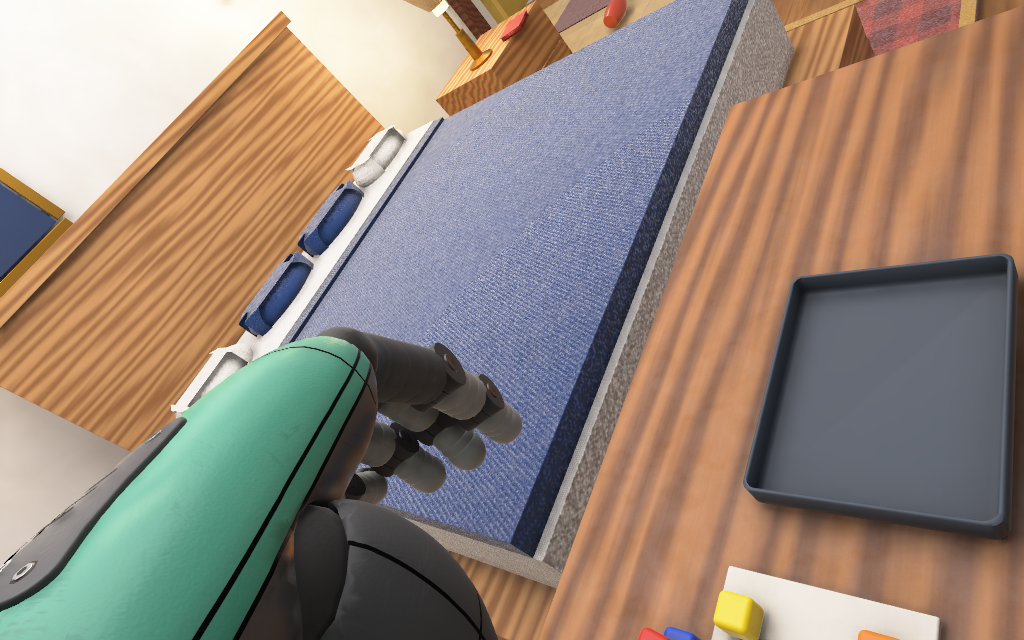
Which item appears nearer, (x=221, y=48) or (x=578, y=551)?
(x=578, y=551)

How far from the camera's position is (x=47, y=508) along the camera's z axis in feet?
7.671

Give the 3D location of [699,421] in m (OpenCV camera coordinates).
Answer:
(0.196, 0.106, 0.627)

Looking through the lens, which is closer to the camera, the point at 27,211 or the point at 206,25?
the point at 27,211

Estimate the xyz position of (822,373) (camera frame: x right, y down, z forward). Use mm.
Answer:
(293, 51, 567)

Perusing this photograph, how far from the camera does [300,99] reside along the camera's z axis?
2.862 m

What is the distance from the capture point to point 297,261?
2.443 metres

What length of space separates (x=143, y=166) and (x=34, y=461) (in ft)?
3.998

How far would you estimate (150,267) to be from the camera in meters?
2.386

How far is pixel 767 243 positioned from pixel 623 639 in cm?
46.7

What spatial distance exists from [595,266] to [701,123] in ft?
1.610

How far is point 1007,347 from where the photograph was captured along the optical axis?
456 mm

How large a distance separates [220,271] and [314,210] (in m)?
0.535

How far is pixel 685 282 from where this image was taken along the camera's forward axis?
76.9 cm

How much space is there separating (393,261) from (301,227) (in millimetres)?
1037

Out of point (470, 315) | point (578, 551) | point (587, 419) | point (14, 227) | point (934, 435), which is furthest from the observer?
point (14, 227)

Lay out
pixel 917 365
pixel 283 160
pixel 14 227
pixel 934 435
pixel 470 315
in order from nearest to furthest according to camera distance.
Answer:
1. pixel 934 435
2. pixel 917 365
3. pixel 470 315
4. pixel 14 227
5. pixel 283 160

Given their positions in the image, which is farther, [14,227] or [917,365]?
[14,227]

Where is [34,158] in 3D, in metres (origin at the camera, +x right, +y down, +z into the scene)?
(-1.895, -0.641, 2.382)

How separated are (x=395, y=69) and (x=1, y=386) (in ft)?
8.296

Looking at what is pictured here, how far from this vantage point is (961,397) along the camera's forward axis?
1.569 feet

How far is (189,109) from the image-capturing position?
8.185 feet

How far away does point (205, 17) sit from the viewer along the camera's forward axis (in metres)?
2.859
